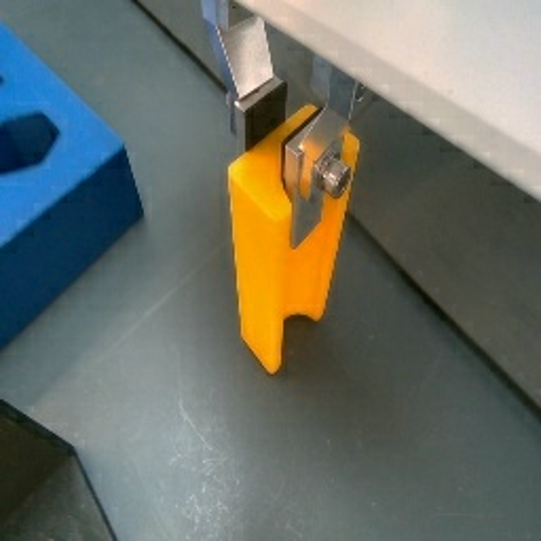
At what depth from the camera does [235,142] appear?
0.280m

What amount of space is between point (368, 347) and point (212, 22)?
163mm

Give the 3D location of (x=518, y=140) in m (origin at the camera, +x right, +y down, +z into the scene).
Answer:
(0.046, -0.018, 0.059)

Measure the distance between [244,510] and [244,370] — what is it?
5.6 cm

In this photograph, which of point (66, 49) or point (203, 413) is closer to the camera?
point (203, 413)

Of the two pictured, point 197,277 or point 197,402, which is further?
point 197,277

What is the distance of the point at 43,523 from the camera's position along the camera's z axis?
0.155 m

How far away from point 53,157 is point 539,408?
30.8 cm

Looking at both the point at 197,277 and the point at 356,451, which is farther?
the point at 197,277

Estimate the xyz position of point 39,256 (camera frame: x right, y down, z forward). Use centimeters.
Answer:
(-13.0, -0.6, 18.8)

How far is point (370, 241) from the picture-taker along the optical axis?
9.60 inches

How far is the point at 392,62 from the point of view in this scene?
7.0cm

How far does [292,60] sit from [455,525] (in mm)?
256

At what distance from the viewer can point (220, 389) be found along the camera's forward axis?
0.634 ft

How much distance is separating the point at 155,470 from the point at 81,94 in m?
0.258

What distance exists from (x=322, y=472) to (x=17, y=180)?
8.25 inches

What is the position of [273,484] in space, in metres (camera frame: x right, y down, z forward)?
(0.005, 0.085, 0.174)

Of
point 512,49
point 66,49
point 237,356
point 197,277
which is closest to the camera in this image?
point 512,49

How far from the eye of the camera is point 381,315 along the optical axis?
219 millimetres

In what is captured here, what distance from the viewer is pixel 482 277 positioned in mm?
202

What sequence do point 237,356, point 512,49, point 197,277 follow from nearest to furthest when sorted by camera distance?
point 512,49, point 237,356, point 197,277

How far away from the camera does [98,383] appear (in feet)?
0.625

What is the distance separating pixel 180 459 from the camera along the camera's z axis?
0.177 metres
